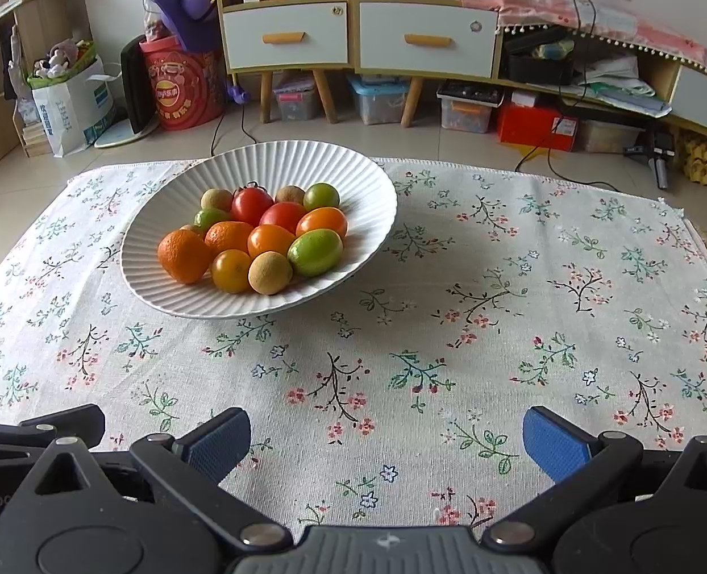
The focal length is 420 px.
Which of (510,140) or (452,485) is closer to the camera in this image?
(452,485)

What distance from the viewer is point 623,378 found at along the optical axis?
0.758ft

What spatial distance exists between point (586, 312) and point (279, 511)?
0.24 meters

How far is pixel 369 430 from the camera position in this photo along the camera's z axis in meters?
0.23

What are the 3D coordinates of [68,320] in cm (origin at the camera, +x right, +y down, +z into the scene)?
(-23.9, 2.4, 29.5)

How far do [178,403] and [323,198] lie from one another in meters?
0.18

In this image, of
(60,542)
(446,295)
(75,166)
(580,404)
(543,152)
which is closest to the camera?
(60,542)

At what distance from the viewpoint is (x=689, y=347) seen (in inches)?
9.48

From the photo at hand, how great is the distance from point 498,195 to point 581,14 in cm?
89.5

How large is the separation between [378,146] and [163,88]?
0.77m

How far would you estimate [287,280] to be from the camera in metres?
0.25

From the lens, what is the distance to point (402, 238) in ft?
1.11

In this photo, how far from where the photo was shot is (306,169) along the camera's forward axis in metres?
0.36

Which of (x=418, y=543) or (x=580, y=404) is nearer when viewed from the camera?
(x=418, y=543)

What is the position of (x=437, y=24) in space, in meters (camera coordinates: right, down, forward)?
(0.203, -0.685, 0.928)

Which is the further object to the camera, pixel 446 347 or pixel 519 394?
pixel 446 347

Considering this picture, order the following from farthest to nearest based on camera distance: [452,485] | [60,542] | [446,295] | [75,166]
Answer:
[75,166] → [446,295] → [452,485] → [60,542]

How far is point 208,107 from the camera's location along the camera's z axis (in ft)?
4.24

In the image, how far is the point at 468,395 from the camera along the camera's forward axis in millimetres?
236

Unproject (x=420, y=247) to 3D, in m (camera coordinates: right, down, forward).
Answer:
(0.053, -0.032, 0.332)

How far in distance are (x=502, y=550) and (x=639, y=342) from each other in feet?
0.88

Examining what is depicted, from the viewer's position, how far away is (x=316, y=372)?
254 millimetres

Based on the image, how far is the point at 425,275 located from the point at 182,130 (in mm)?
1290
